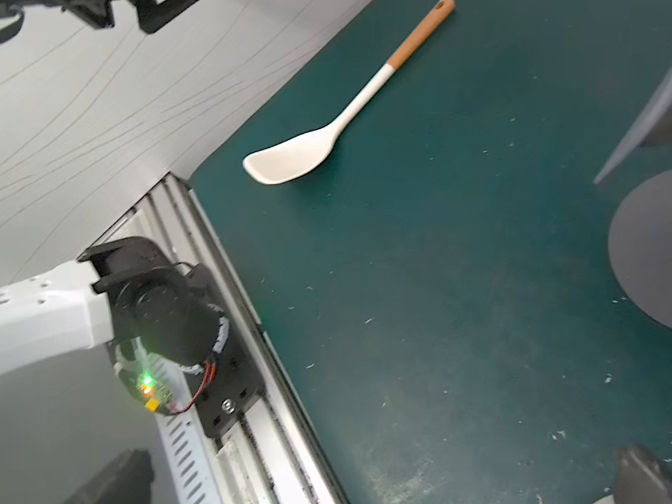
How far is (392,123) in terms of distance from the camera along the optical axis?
0.573m

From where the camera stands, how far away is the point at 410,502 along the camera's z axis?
378mm

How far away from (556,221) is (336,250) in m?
0.228

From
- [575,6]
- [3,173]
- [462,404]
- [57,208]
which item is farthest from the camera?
[57,208]

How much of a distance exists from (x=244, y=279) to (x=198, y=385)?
12.0 cm

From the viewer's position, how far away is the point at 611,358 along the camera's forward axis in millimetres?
346

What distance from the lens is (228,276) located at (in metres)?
0.600

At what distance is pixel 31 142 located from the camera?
0.640 metres

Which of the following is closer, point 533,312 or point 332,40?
point 533,312

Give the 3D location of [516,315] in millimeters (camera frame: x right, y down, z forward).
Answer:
(156, 49, 396)

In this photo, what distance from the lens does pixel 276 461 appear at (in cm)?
44.8

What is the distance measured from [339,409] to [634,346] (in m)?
0.249

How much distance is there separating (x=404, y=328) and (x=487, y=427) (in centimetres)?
10.9

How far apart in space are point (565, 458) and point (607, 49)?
383 mm

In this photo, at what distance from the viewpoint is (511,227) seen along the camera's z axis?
0.434m

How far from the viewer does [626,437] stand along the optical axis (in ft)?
1.057

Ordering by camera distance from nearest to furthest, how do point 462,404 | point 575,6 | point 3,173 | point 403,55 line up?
point 462,404
point 575,6
point 403,55
point 3,173

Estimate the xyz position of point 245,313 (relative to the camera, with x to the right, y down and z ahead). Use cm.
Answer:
(-9.9, 6.3, 55.8)

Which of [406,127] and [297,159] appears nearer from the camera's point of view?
[406,127]

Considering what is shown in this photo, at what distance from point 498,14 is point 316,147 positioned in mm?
283

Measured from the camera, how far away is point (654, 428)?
0.316 metres

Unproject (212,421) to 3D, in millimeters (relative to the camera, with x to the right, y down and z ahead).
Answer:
(-117, 153, 493)

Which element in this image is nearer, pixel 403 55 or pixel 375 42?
pixel 403 55
